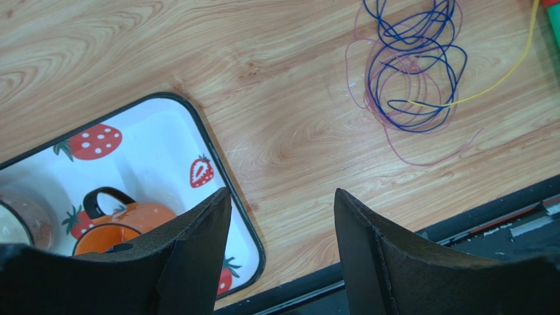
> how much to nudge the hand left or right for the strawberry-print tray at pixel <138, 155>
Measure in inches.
Just about 7.1 inches left.
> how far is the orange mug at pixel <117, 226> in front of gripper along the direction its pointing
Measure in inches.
About 1.9 inches.
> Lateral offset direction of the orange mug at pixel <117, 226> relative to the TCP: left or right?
Left, I think.
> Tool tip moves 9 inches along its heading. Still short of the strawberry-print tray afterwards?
No.
